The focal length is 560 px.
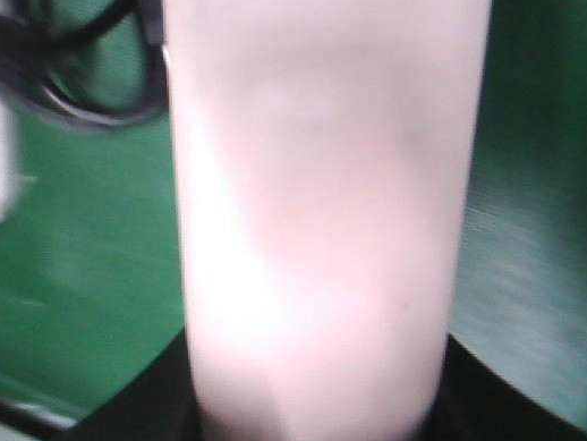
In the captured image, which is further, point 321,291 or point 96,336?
point 96,336

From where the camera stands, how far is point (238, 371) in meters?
0.08

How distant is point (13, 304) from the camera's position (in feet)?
0.63

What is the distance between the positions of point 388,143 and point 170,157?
91mm

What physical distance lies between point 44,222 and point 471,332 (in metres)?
0.13

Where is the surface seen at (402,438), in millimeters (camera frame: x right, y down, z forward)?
(16, 33, 86)

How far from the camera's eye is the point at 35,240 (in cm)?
17.8

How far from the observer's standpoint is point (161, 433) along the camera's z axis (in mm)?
71

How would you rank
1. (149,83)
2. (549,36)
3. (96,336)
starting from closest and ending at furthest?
1. (549,36)
2. (149,83)
3. (96,336)

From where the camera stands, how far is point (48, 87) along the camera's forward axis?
0.483 feet

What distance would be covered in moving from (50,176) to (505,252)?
129 mm

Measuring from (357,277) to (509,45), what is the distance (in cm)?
7.3

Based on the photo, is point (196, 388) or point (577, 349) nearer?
point (196, 388)

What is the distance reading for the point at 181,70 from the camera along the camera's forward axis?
82 mm

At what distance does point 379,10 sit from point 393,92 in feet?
0.04

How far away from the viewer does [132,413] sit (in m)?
0.08

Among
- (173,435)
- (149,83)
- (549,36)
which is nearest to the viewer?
(173,435)

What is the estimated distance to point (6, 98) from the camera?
148 millimetres

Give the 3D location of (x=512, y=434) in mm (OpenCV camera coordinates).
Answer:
(26, 26, 69)

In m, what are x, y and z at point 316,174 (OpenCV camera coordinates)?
(0.003, -0.006, 0.078)

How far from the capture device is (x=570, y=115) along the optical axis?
126mm

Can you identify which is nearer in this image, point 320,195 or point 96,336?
point 320,195
